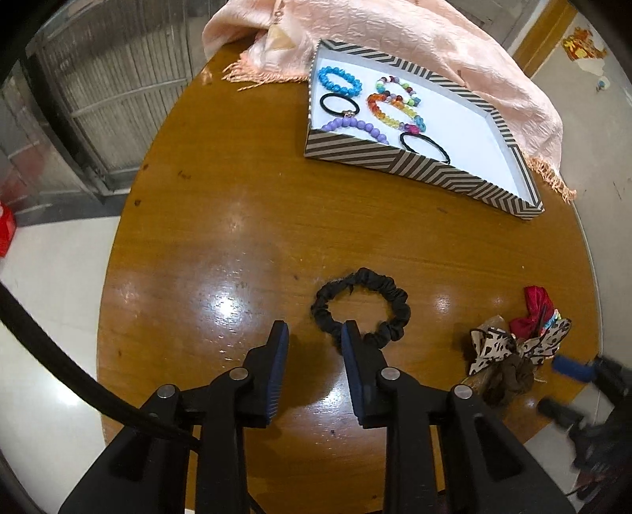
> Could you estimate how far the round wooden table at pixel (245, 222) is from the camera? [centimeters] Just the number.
17.7
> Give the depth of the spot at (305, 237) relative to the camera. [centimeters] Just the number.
18.1
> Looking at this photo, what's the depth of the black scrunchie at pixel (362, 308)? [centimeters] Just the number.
17.1
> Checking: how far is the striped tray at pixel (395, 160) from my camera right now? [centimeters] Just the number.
19.3
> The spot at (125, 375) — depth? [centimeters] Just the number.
12.5
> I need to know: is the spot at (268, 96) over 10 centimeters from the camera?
yes
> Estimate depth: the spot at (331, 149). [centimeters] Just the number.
18.7
